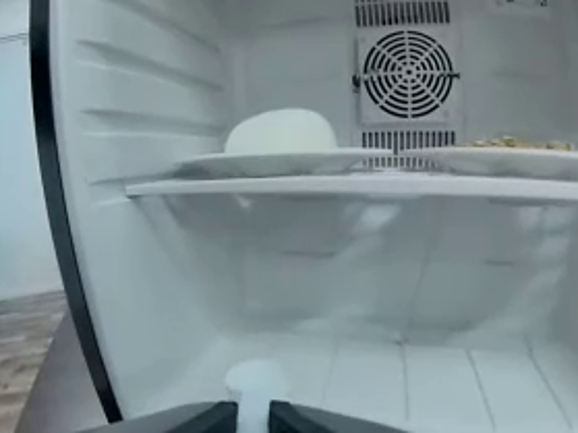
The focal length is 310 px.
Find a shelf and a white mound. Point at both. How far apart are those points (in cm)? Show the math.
Shelf: at (427, 187), depth ≈ 12.6 cm
White mound: at (280, 135), depth ≈ 19.2 cm
Difference across the image ≈ 7.6 cm
Depth difference = 19.2 - 12.6 = 6.6 cm
Straight-line distance = sqrt(difference across the image^2 + depth difference^2) = sqrt(7.6^2 + 6.6^2) = 10.1 cm
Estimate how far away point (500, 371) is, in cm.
22.3
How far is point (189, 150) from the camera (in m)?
0.248
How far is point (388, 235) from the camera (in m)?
0.301
